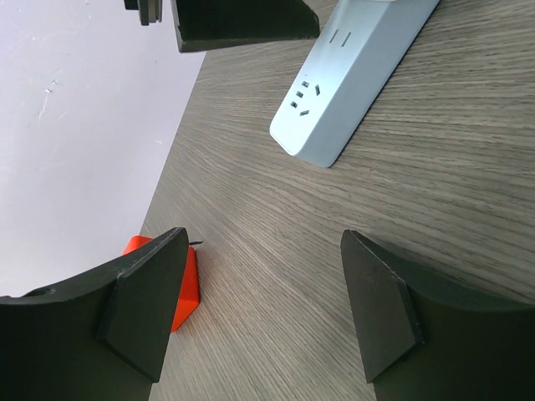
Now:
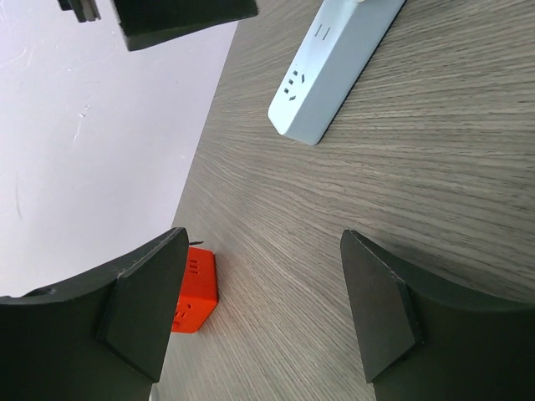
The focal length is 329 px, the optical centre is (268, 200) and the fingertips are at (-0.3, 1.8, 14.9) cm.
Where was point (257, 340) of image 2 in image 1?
[245, 348]
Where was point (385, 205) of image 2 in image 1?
[397, 216]
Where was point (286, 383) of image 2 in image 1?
[278, 398]
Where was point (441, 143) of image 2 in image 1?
[465, 155]
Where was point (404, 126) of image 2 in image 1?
[420, 133]
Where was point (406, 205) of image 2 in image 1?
[422, 219]
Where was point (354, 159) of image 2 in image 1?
[361, 164]
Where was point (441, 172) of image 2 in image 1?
[465, 187]
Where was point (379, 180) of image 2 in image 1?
[391, 189]
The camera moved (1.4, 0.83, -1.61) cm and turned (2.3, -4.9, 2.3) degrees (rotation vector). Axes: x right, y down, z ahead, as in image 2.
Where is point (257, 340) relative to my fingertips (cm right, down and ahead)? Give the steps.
Match in image 1: (245, 348)
Lens distortion: small
Corrected for the turn = (245, 348) rotated by (-2.3, 4.9, -2.3) degrees = (279, 364)
Disparity in y = 364 - 340 = 24 px
Pixels from centre = 364 - 200 = 164 px
Depth = (focal length · move down - pixels from centre · move ahead) / disparity = (329 · 0.83 - 164 · (-1.61)) / 24 = (273.07 - (-264.04)) / 24 = 537.11 / 24 = 22.4 cm
Right of the camera = (x - centre x) · depth / focal length = (257 - 268) · 22.4 / 329 = -0.7 cm
Down from the camera = (y - centre y) · depth / focal length = (340 - 200) · 22.4 / 329 = 9.5 cm
From the fingertips = (right, down, depth) - fingertips = (-0.7, 9.5, 22.4) - (-0.3, 1.8, 14.9) = (-0.4, 7.7, 7.5) cm
Between the fingers? no
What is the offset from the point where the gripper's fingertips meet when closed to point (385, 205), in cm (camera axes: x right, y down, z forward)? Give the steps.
Match in image 1: (397, 216)
Lens distortion: small
Corrected for the turn = (397, 216) rotated by (-2.3, 4.9, -2.3) degrees = (432, 224)
Disparity in x = 432 - 385 = 47 px
Pixels from centre = 432 - 268 = 164 px
Depth = (focal length · move right - pixels from centre · move ahead) / disparity = (329 · 1.4 - 164 · (-1.61)) / 47 = (460.6 - (-264.04)) / 47 = 724.64 / 47 = 15.4 cm
Right of the camera = (x - centre x) · depth / focal length = (385 - 268) · 15.4 / 329 = 5.5 cm
Down from the camera = (y - centre y) · depth / focal length = (205 - 200) · 15.4 / 329 = 0.2 cm
From the fingertips = (right, down, depth) - fingertips = (5.5, 0.2, 15.4) - (-0.3, 1.8, 14.9) = (5.8, -1.6, 0.5) cm
Between the fingers? no
